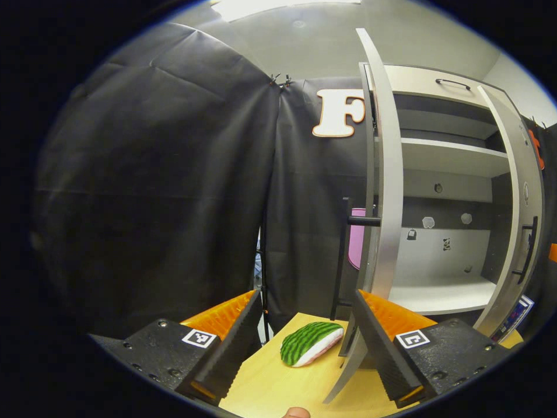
[INFO] cabinet position in the image: [449, 291]
[INFO] Distance (the spot at [412, 257], the spot at [423, 254]): 4.3 cm
